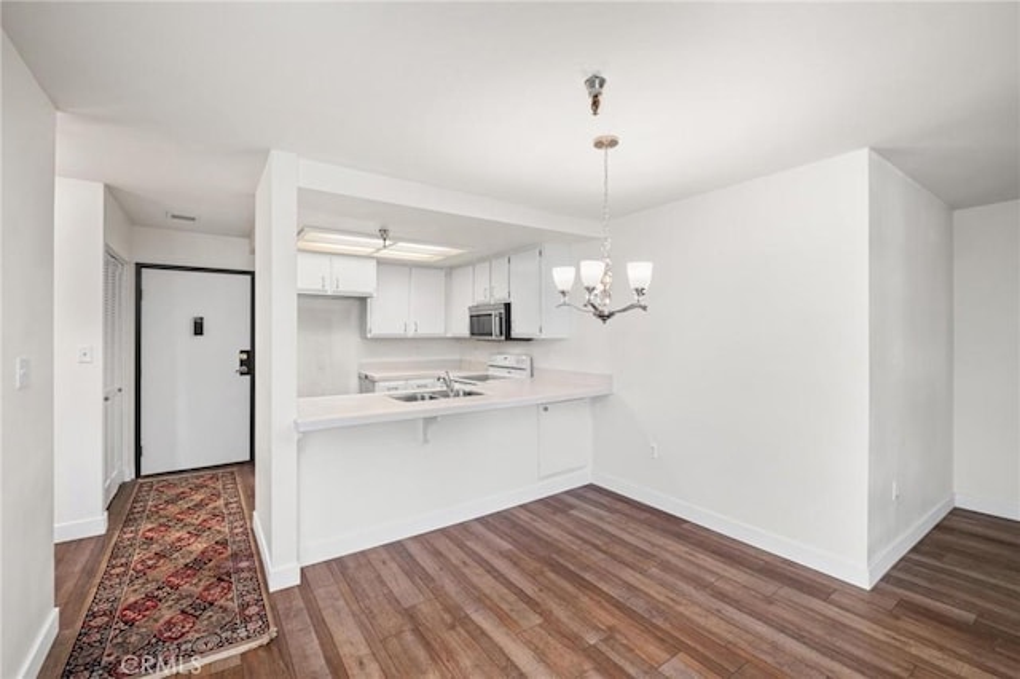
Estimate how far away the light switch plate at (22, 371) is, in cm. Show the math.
Opposite edges: (22, 356), (22, 389)
Actual size ≈ 12.4 cm
Size in pixels = 389 - 356 = 33 px
Focal length ≈ 460 px
Depth = focal length * actual size / size in pixels = 460 * 12.4 / 33 = 172.8 cm
